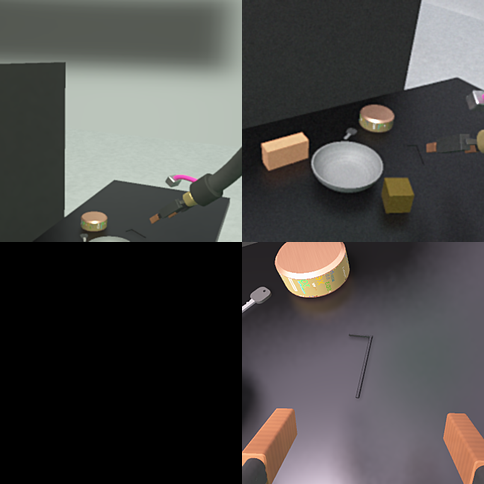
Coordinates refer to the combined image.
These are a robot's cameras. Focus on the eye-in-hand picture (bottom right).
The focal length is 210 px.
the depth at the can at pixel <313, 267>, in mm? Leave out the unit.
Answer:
234
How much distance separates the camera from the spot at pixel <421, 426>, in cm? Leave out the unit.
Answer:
17.4
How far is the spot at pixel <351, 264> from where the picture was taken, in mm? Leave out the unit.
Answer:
283
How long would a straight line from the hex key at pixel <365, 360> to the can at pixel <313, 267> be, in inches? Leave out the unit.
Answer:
4.8
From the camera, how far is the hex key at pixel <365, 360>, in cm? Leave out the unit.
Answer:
20.7
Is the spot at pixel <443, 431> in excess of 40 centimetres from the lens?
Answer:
no
